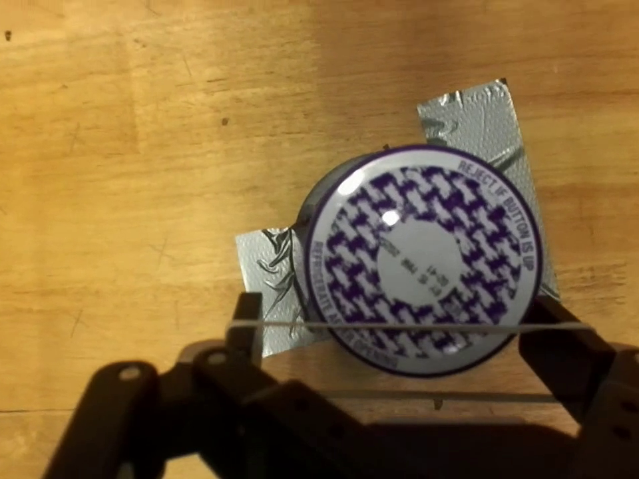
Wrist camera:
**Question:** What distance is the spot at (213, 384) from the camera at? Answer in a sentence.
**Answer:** The spot at (213, 384) appears at a camera distance of 10.6 centimeters.

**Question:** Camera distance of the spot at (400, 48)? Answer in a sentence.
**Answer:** Relative to the camera, the spot at (400, 48) sits at a depth of 26.8 centimeters.

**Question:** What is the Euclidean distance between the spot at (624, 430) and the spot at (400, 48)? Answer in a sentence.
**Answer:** The straight-line distance between the spot at (624, 430) and the spot at (400, 48) is 22.8 centimeters.

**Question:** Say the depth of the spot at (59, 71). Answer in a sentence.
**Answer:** As far as I can tell, the spot at (59, 71) is 28.1 centimeters from the camera.

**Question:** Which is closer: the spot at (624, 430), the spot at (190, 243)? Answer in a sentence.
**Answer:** Measured from the camera, the closer of the spot at (624, 430) and the spot at (190, 243) is the spot at (624, 430).

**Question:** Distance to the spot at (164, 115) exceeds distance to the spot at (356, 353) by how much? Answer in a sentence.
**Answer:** The depth of the spot at (164, 115) minus the depth of the spot at (356, 353) comes out to 13.9 centimeters.

